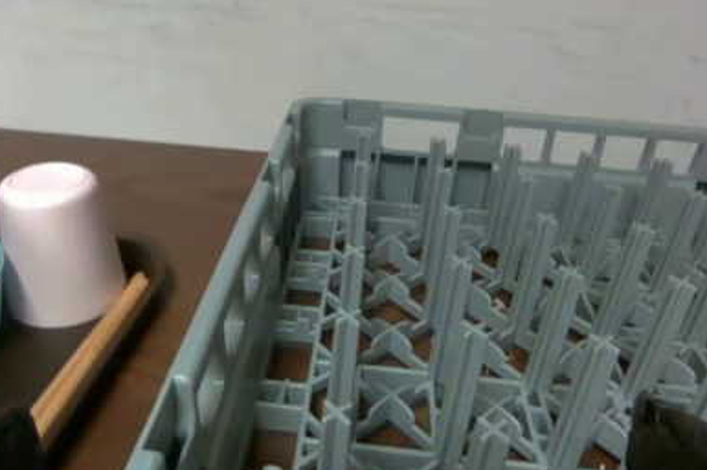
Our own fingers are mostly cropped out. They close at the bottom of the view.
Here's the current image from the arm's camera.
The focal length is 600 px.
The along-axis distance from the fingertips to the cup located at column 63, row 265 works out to 0.23 m.
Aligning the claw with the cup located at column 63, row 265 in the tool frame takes 0.15 m left and 0.09 m down.
